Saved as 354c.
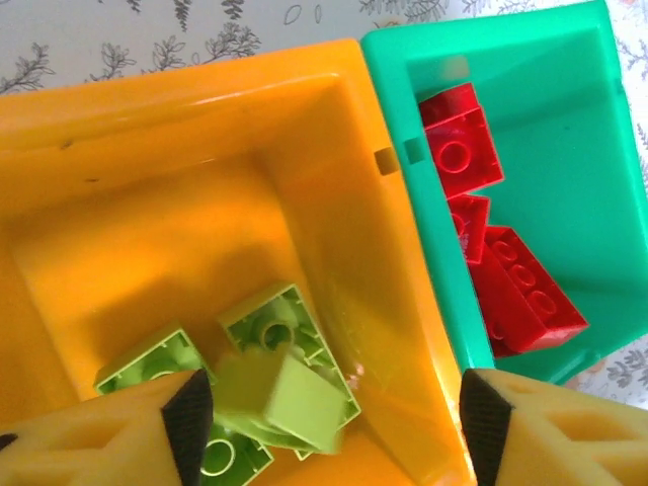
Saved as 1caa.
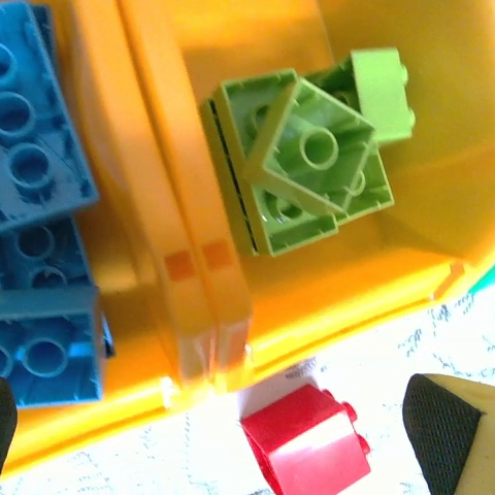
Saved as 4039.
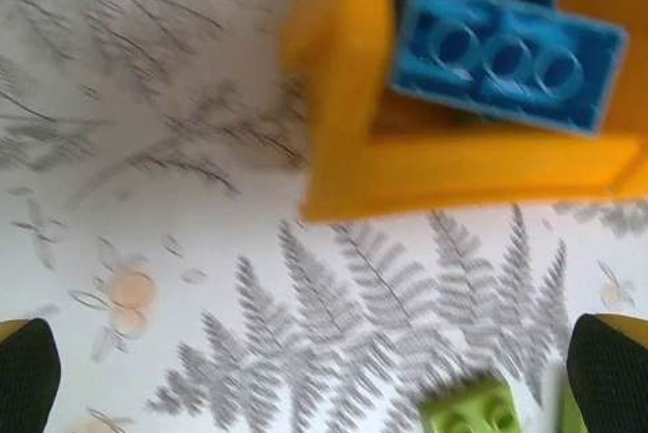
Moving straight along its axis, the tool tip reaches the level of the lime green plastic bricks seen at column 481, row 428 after 5.0 centimetres.
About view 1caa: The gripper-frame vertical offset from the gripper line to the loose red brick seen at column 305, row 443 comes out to 6.8 centimetres down.
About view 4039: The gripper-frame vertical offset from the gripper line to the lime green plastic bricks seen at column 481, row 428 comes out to 9.2 centimetres down.
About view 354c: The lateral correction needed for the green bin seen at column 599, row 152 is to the right.
